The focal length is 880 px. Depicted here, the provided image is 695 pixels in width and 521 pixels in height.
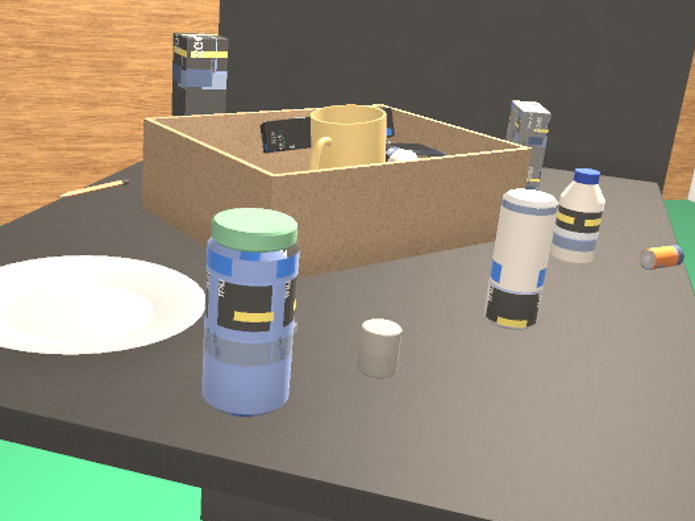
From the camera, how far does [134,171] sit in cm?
133.1

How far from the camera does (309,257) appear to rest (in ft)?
3.20

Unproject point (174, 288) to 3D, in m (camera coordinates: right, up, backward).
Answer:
(-0.174, -0.028, -0.883)

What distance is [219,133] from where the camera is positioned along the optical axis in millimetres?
1194

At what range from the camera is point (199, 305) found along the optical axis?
839mm

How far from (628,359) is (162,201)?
0.59 meters

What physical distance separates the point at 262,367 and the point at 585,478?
0.821 feet

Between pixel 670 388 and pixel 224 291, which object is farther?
pixel 670 388

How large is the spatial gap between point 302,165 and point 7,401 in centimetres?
70.3

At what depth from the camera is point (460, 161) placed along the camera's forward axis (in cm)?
107.5

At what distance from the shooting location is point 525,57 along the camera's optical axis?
1541 millimetres

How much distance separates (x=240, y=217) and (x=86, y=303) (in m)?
0.27

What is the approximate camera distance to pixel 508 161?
1130 mm

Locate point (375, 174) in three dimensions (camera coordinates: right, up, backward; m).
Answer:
(0.031, 0.097, -0.997)

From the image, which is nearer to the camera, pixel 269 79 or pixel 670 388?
pixel 670 388

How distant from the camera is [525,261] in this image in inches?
34.12

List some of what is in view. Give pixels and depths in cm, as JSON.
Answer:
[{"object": "battery", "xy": [661, 257], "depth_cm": 110.1}, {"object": "can", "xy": [520, 258], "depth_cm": 86.6}, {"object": "box", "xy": [199, 74], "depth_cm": 141.3}, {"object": "plate", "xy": [77, 304], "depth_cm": 84.5}]
